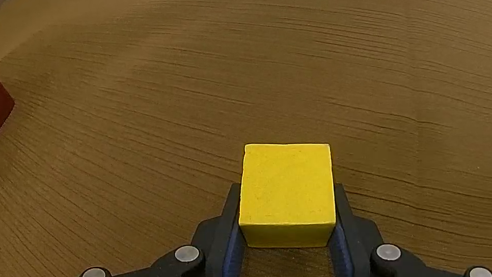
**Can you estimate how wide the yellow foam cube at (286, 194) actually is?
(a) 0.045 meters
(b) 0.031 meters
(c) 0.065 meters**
(b) 0.031 meters

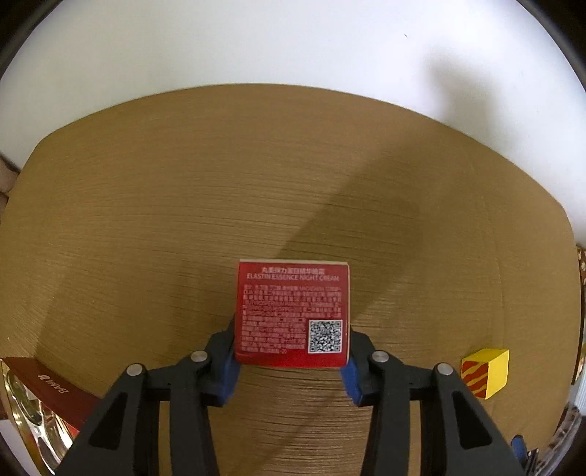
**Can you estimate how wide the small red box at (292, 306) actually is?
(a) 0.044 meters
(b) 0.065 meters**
(a) 0.044 meters

